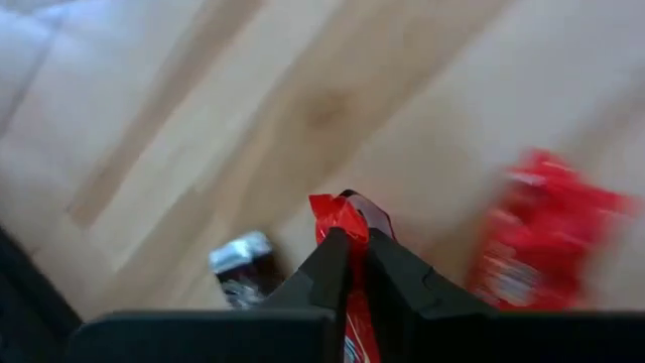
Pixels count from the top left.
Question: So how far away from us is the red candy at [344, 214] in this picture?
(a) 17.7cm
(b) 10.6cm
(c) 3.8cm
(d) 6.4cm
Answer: b

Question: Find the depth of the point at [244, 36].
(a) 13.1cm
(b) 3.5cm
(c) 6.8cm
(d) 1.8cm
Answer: a

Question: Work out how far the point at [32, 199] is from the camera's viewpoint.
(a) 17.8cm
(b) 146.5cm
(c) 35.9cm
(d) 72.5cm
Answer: a

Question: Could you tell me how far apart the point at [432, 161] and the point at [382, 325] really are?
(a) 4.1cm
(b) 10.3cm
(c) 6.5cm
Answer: c

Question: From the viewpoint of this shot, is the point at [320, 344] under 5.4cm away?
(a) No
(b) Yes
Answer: b

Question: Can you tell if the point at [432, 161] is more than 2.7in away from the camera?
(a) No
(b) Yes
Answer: b

